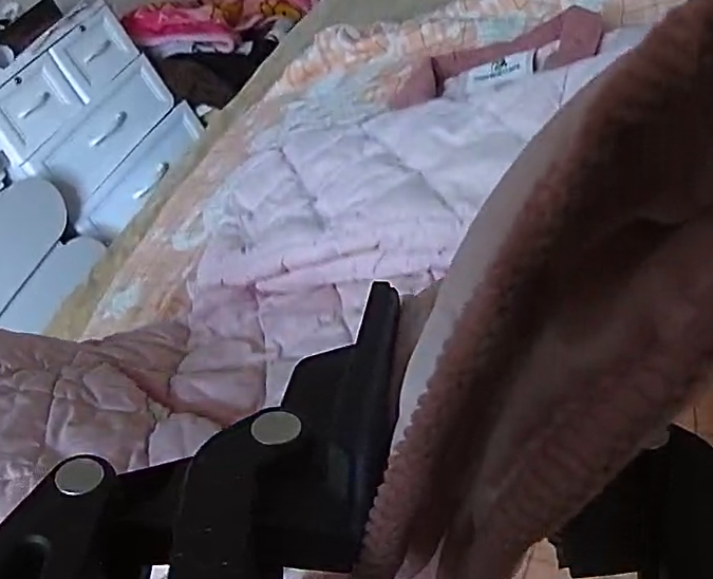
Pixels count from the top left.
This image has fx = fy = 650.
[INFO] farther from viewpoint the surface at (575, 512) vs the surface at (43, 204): surface at (43, 204)
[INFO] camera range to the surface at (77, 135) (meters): 1.63
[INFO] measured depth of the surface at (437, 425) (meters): 0.07
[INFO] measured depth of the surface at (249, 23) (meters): 2.12
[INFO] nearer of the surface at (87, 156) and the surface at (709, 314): surface at (709, 314)
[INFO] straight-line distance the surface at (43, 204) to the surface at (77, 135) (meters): 0.26
